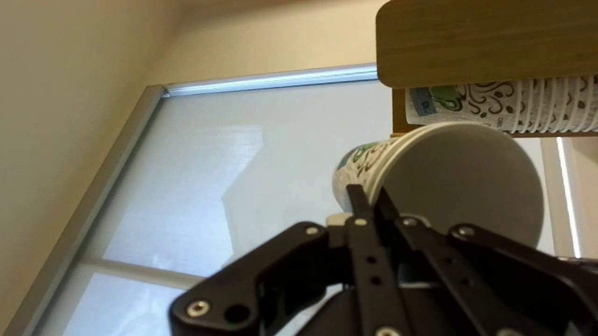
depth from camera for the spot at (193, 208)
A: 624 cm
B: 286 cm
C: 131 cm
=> C
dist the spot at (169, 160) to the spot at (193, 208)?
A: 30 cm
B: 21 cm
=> A
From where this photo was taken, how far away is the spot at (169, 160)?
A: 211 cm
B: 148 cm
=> B
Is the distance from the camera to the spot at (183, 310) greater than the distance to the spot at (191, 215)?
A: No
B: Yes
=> A
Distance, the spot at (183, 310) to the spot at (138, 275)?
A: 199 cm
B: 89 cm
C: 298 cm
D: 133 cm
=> D
